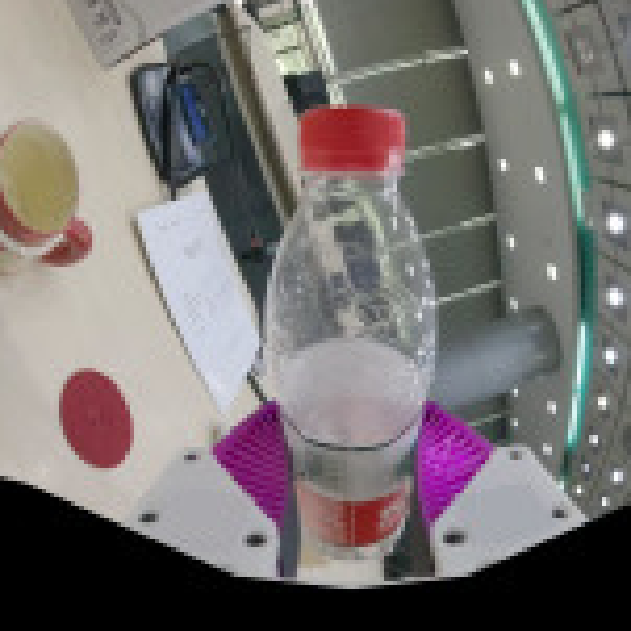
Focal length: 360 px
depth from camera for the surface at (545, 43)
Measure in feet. Around 6.8 ft.
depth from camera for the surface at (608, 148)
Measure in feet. Around 6.3 ft.
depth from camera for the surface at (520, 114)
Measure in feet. Around 10.3 ft.
